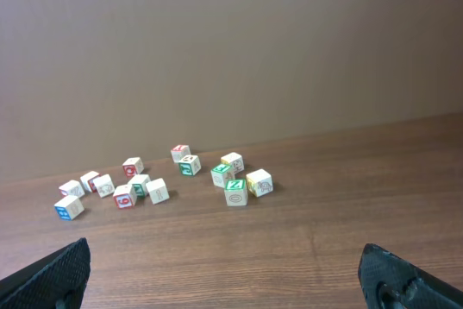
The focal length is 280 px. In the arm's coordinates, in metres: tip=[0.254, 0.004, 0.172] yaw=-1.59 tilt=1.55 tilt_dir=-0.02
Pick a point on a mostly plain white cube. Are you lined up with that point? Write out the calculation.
Mostly plain white cube: pixel (157, 190)
Spot straight below the gripper: below the picture
Offset right in the picture ≈ -0.147 m
Offset up in the picture ≈ 0.333 m
Picture right, in the arm's axes = (cos(yaw), sin(yaw)) = (cos(-1.59), sin(-1.59)) = (-0.019, -1.000)
Picture up, in the arm's axes = (-sin(yaw), cos(yaw)) = (1.000, -0.019)
Move = offset right × picture right + offset up × picture up = -0.147 × (-0.019, -1.000) + 0.333 × (1.000, -0.019) = (0.336, 0.141) m
New position = tip + move = (0.254, 0.004) + (0.336, 0.141) = (0.590, 0.145) m
Length of the move = √(0.336² + 0.141²) = 0.364 m
Lined up (within 0.02 m)? 0.364 ≥ 0.02, so no
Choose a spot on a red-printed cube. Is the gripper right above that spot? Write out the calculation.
Red-printed cube: pixel (125, 198)
Spot straight below the gripper: below the picture
Offset right in the picture ≈ -0.207 m
Offset up in the picture ≈ 0.335 m
Picture right, in the arm's axes = (cos(yaw), sin(yaw)) = (cos(-1.59), sin(-1.59)) = (-0.019, -1.000)
Picture up, in the arm's axes = (-sin(yaw), cos(yaw)) = (1.000, -0.019)
Move = offset right × picture right + offset up × picture up = -0.207 × (-0.019, -1.000) + 0.335 × (1.000, -0.019) = (0.339, 0.201) m
New position = tip + move = (0.254, 0.004) + (0.339, 0.201) = (0.593, 0.205) m
Length of the move = √(0.339² + 0.201²) = 0.394 m
Lined up (within 0.02 m)? 0.394 ≥ 0.02, so no
